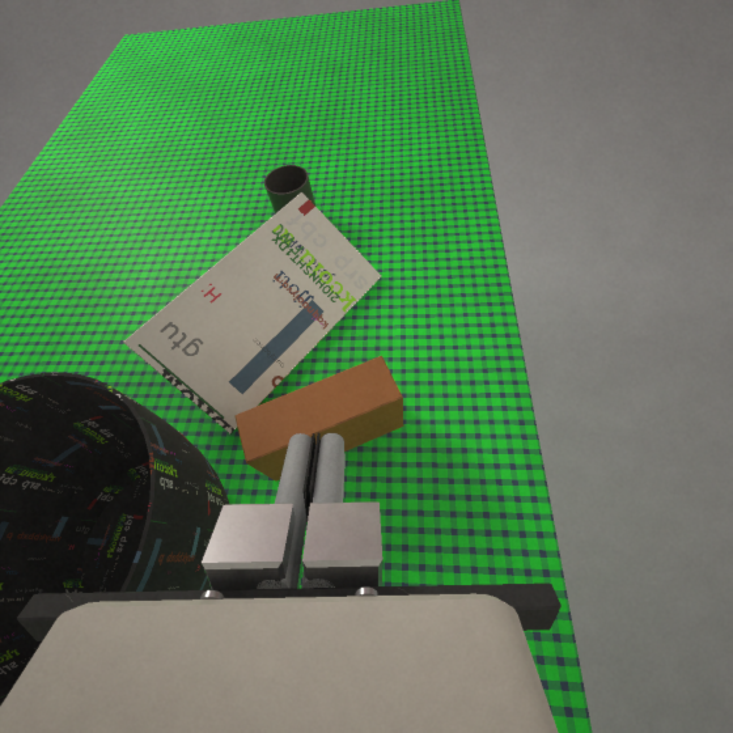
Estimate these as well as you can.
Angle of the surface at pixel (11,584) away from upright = 11 degrees
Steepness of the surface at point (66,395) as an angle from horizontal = 89 degrees
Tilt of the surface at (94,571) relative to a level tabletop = 0 degrees
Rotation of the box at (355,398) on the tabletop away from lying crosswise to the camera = 22 degrees
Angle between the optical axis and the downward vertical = 28 degrees
